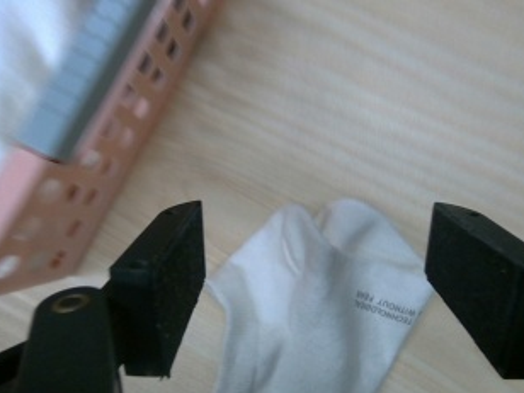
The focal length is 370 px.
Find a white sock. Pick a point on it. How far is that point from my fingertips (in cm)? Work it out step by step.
Where the fingertips would meet: pixel (312, 225), depth ≈ 11.2 cm
White sock: pixel (324, 307), depth ≈ 17.5 cm
Forward = object depth - fingertip depth = 17.5 - 11.2 = 6.3 cm
Right of the fingertips ≈ 1.0 cm
Down from the fingertips ≈ 4.2 cm
Distance = √(forward² + right² + down²) = √(6.3² + 1.0² + 4.2²) = 7.6 cm
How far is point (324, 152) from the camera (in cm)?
18.1
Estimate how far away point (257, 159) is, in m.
0.182
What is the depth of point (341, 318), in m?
0.174
